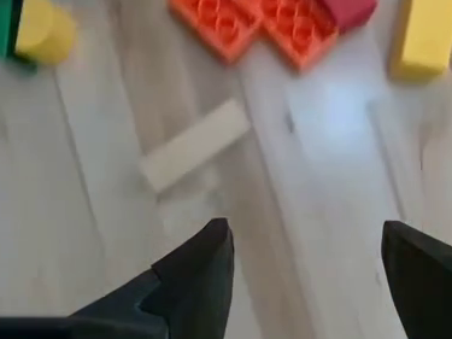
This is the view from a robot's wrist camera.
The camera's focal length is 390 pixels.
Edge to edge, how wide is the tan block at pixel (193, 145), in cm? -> 2.4 centimeters
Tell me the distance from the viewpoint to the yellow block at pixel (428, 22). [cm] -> 24.1 centimeters
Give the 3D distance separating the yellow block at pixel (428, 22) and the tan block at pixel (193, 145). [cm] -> 16.6 centimeters
